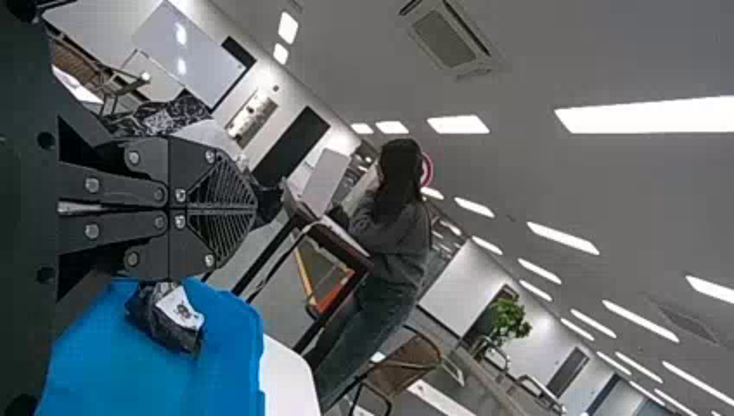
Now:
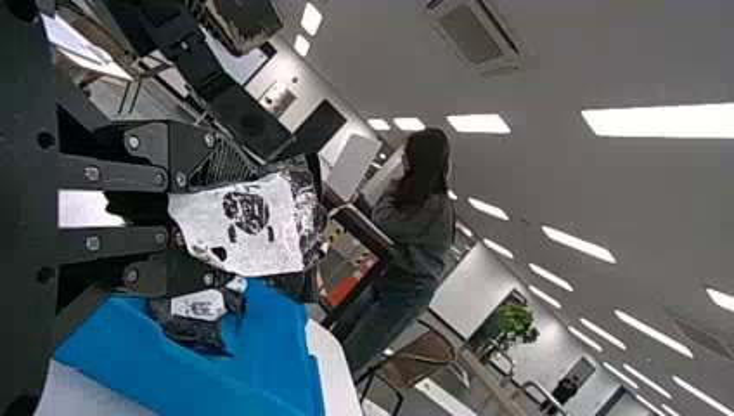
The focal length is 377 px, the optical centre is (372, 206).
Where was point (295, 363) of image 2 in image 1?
[244, 398]
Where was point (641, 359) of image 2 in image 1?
[631, 347]
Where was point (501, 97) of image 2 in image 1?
[476, 100]
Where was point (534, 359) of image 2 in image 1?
[528, 353]
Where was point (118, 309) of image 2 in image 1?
hidden
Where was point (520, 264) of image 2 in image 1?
[509, 259]
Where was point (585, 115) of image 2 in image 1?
[559, 114]
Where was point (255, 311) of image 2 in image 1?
[215, 343]
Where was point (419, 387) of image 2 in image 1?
[413, 389]
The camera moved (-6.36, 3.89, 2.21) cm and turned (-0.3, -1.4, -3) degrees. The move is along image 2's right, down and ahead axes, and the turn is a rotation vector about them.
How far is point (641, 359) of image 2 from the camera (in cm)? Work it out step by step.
In image 1: (631, 347)
Lens distortion: small
With the camera's turn undone = (631, 347) rotated by (0.3, 1.4, 3) degrees = (636, 361)
Shift in x = 636 - 641 = -5 px, too small to triangulate
Depth by eye: about 747.3 cm
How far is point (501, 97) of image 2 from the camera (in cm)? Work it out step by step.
In image 1: (476, 100)
Lens distortion: small
With the camera's turn undone = (476, 100) rotated by (0.3, 1.4, 3) degrees = (492, 103)
Shift in x = 492 - 501 = -9 px, too small to triangulate
Depth by eye: about 374.0 cm
